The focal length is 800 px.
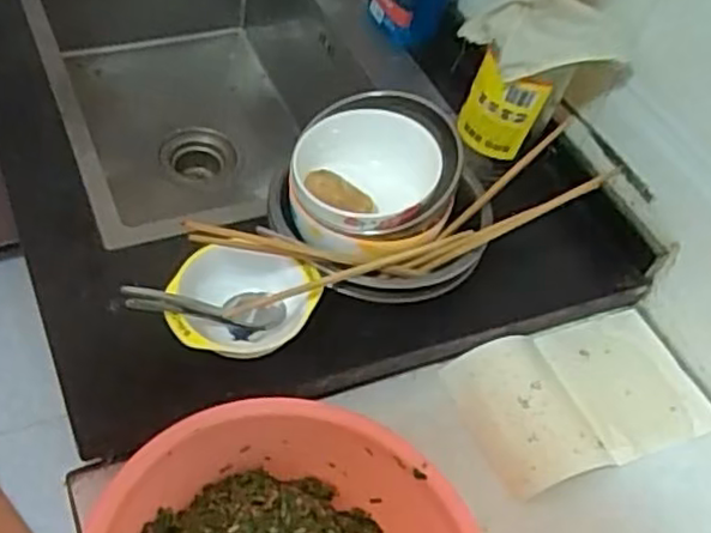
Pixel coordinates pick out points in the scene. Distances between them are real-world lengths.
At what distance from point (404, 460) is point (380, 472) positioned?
32 mm

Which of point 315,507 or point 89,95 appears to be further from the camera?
point 89,95

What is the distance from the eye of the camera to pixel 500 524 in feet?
2.353

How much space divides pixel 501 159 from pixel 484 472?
32.4 cm

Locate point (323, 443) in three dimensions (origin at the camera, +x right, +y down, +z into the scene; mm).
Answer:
(-28, 148, 662)

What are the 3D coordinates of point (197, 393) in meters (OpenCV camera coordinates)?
(-0.137, 0.110, 0.675)

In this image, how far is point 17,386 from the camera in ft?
4.902

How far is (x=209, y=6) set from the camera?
1218mm

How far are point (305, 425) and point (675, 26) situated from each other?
0.477 metres

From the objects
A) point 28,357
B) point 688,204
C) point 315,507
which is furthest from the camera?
point 28,357

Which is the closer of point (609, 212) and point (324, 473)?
point (324, 473)

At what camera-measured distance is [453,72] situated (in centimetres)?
90.9

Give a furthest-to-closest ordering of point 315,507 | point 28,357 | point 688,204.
point 28,357 → point 688,204 → point 315,507

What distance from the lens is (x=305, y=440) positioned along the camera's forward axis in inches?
26.00

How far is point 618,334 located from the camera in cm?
85.9

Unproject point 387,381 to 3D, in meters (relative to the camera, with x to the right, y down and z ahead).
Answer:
(0.030, 0.113, 0.785)

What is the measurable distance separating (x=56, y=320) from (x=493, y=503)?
428 millimetres

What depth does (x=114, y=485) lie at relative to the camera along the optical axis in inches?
22.76

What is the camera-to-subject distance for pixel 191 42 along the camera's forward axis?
4.055 feet

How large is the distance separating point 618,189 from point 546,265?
0.106 metres

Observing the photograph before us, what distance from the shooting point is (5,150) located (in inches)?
33.77

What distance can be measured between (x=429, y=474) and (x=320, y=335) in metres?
0.174

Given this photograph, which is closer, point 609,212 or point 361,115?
point 361,115
